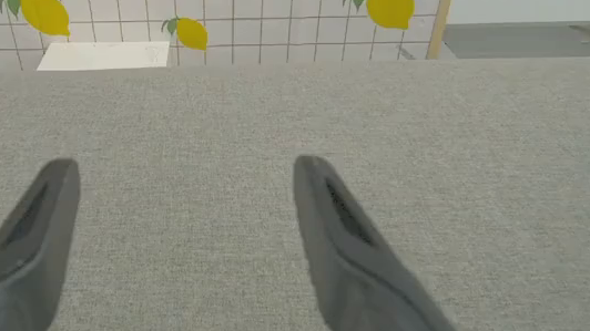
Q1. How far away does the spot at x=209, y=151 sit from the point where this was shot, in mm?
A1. Roughly 341 millimeters.

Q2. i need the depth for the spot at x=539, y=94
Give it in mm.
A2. Somewhere near 432 millimeters.

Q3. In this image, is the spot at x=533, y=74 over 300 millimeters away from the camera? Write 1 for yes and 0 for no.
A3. 1

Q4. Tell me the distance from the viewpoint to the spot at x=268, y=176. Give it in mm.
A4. The depth is 326 millimeters.

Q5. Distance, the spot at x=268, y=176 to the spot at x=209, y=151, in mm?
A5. Just about 44 millimeters.

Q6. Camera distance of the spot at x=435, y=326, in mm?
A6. 76 millimeters from the camera.

